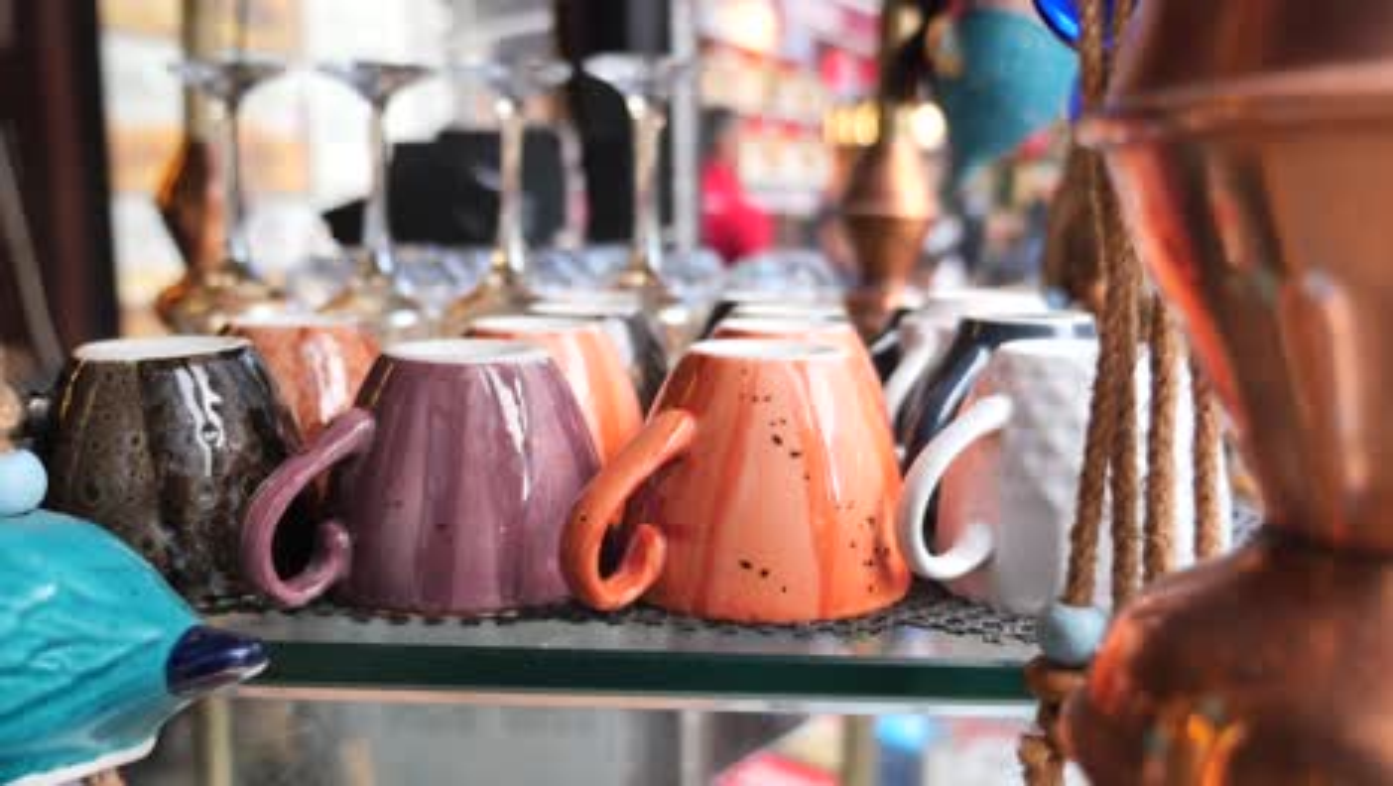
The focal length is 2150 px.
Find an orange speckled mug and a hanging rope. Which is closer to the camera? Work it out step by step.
Orange speckled mug: at (748, 492), depth ≈ 67.8 cm
Hanging rope: at (1162, 445), depth ≈ 49.7 cm
Depths: 49.7 < 67.8
Answer: hanging rope
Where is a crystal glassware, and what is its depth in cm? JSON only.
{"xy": [376, 215], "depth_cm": 98.4}
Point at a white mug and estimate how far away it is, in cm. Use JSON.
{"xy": [1028, 477], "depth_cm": 69.0}
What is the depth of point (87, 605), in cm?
57.0
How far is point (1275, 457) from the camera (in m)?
0.424
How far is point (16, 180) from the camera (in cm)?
126.7
